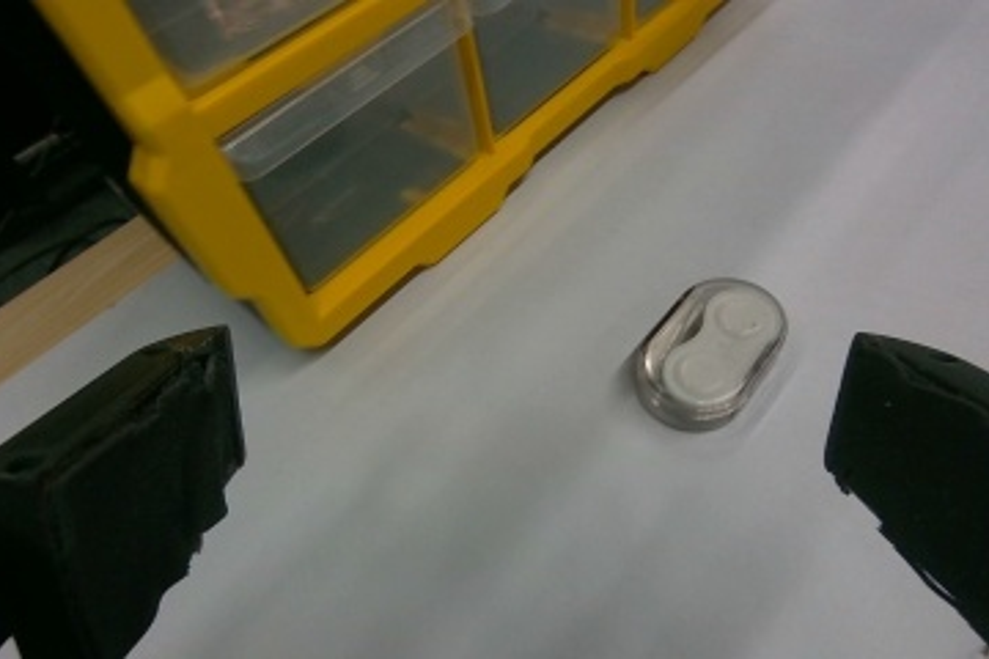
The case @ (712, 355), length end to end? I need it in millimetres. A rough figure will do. 63 mm
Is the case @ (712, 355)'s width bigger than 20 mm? yes
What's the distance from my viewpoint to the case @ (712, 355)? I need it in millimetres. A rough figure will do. 212 mm
